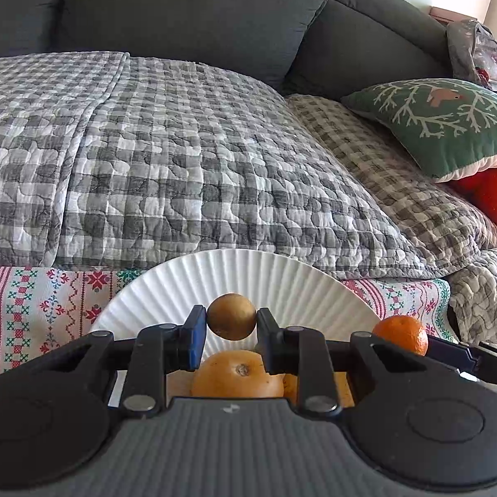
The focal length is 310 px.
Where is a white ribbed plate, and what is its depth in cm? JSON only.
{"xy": [240, 275], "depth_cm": 21.3}
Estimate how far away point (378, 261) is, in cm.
27.3
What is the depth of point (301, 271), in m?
0.226
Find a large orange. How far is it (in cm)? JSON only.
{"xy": [238, 376], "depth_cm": 15.0}
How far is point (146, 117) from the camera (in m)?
0.300
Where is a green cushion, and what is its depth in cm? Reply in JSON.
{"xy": [454, 126], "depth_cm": 34.6}
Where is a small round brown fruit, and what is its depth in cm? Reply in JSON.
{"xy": [232, 317], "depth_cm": 14.3}
